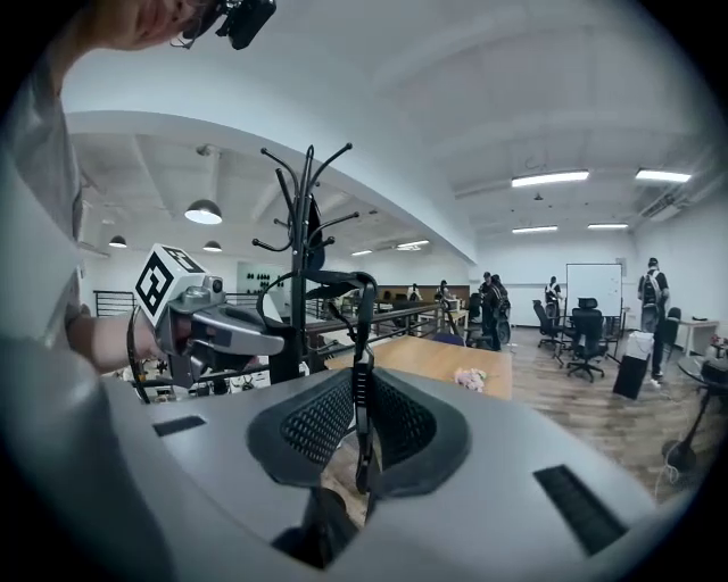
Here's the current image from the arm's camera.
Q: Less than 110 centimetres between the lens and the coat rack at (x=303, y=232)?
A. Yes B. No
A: A.
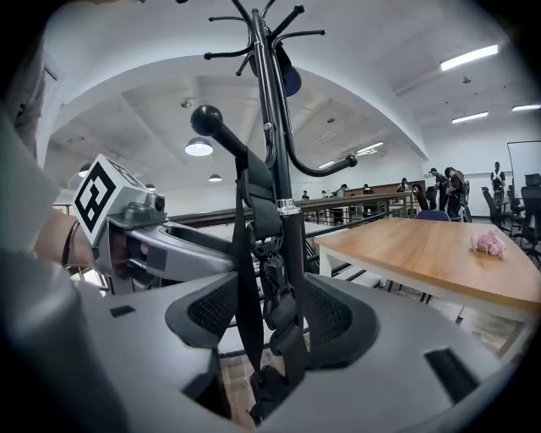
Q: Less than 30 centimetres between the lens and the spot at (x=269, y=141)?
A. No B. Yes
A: B.
